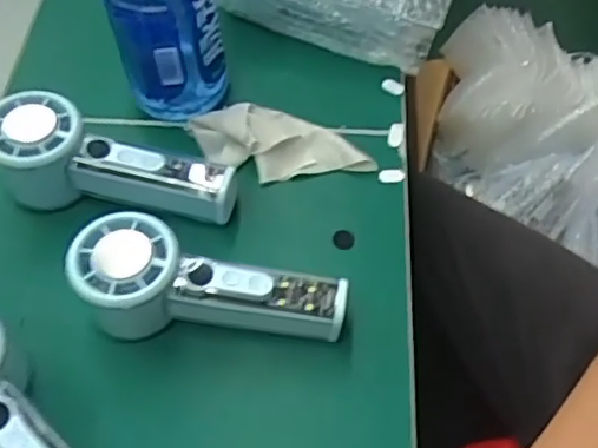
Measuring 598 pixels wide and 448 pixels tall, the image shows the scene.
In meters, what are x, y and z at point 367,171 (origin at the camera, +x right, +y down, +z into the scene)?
(0.049, -0.038, 0.490)

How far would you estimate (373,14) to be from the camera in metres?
0.506

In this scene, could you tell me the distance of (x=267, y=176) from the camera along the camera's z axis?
0.487 metres

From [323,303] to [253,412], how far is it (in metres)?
0.079

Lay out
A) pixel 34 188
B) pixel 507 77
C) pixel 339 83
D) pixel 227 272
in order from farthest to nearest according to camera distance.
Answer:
pixel 507 77
pixel 339 83
pixel 34 188
pixel 227 272

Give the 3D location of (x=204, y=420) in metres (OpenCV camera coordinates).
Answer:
(-0.054, 0.114, 0.415)

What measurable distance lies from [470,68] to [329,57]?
48.2 cm

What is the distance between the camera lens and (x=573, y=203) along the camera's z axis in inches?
31.55

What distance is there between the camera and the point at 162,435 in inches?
16.12

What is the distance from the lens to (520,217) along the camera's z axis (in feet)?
2.580

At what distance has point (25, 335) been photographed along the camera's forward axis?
0.436 meters

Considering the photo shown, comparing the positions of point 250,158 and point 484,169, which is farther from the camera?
point 484,169

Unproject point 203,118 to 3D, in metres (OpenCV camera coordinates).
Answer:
(-0.069, -0.077, 0.508)

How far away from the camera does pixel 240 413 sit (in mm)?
420

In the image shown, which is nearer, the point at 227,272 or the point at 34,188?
the point at 227,272

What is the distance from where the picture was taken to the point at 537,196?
2.515 feet

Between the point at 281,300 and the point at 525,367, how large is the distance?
0.269 meters

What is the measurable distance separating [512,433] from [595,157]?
1.274 ft

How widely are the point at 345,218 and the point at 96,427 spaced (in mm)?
199

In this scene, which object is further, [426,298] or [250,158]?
[426,298]

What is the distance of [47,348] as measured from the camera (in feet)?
1.410

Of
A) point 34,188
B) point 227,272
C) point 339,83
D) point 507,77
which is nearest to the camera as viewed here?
point 227,272

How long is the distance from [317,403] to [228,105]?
0.231m
